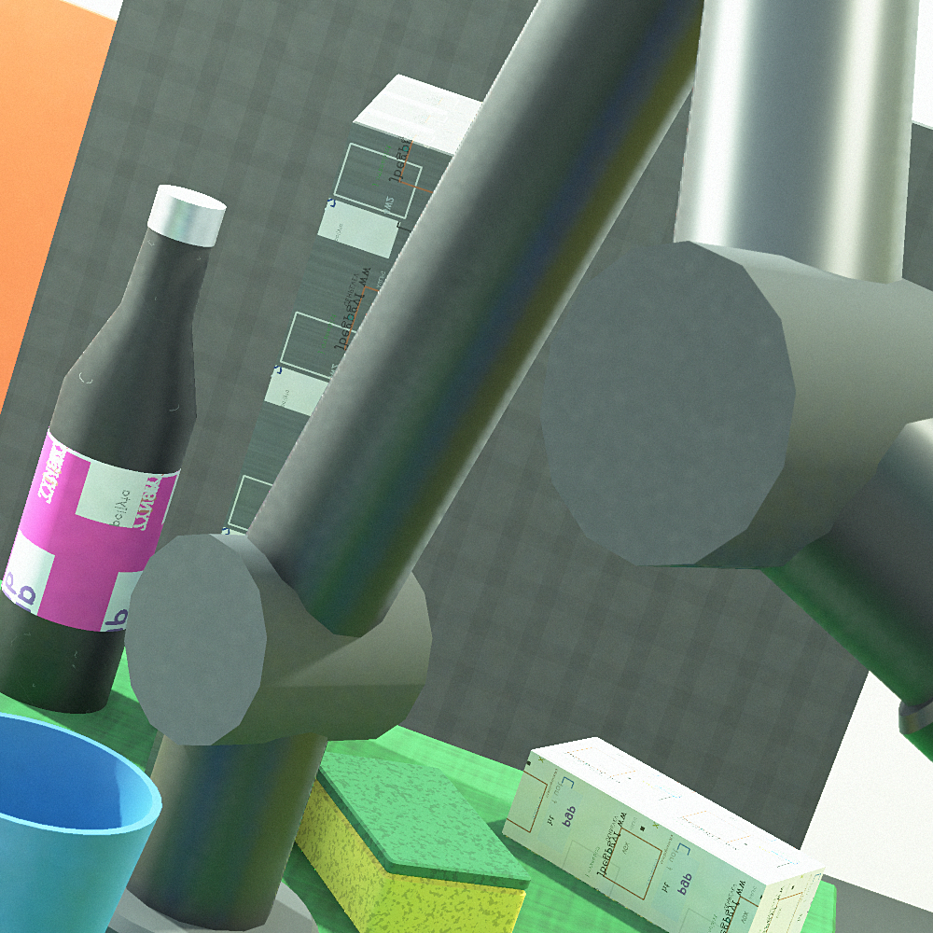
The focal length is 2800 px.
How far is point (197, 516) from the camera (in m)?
1.694
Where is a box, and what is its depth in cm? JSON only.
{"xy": [658, 844], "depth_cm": 121.2}
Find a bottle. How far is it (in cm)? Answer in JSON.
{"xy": [107, 473], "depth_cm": 119.6}
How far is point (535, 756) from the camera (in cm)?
124.7
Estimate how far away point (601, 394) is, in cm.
63.7
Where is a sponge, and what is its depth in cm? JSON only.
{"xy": [407, 850], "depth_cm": 110.7}
